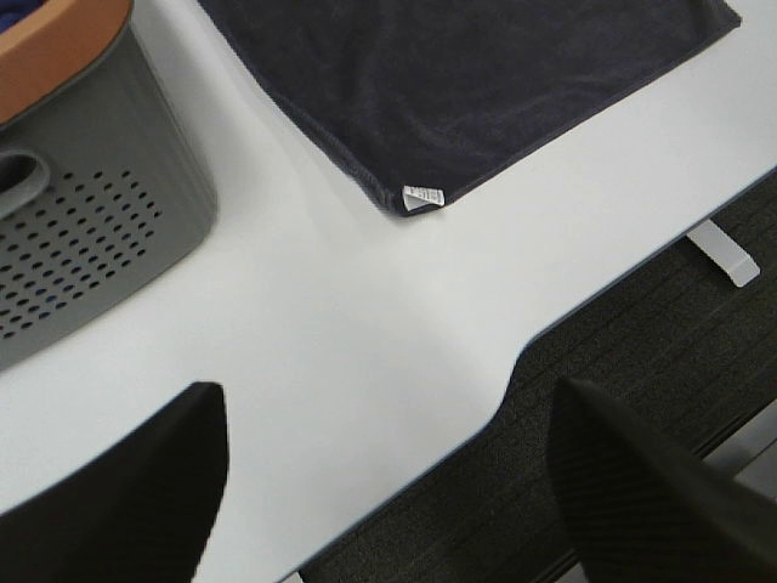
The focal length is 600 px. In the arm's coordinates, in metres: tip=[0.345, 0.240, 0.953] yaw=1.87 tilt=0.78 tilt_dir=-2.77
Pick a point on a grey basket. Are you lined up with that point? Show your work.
Grey basket: at (85, 232)
Where the gripper would land, going straight down: (402, 489)
Error right in the picture ≈ -0.162 m
Error up in the picture ≈ 0.120 m
Picture right, in the arm's axes = (cos(yaw), sin(yaw)) = (cos(1.87), sin(1.87)) = (-0.295, 0.956)
Picture up, in the arm's axes = (-sin(yaw), cos(yaw)) = (-0.956, -0.295)
Move = error right × picture right + error up × picture up = -0.162 × (-0.295, 0.956) + 0.120 × (-0.956, -0.295) = (-0.067, -0.190) m
Goal = tip + move = (0.345, 0.240) + (-0.067, -0.190) = (0.278, 0.050) m
Distance to move = √((-0.067)² + (-0.190)²) = 0.201 m
Lined up (within 0.02 m)? 0.201 ≥ 0.02, so no
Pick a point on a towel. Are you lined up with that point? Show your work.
Towel: at (474, 85)
Where the gripper would land, going straight down: (402, 489)
Error right in the picture ≈ 0.054 m
Error up in the picture ≈ 0.280 m
Picture right, in the arm's axes = (cos(yaw), sin(yaw)) = (cos(1.87), sin(1.87)) = (-0.295, 0.956)
Picture up, in the arm's axes = (-sin(yaw), cos(yaw)) = (-0.956, -0.295)
Move = error right × picture right + error up × picture up = 0.054 × (-0.295, 0.956) + 0.280 × (-0.956, -0.295) = (-0.284, -0.031) m
Goal = tip + move = (0.345, 0.240) + (-0.284, -0.031) = (0.061, 0.209) m
Distance to move = √((-0.284)² + (-0.031)²) = 0.286 m
Lined up (within 0.02 m)? 0.286 ≥ 0.02, so no
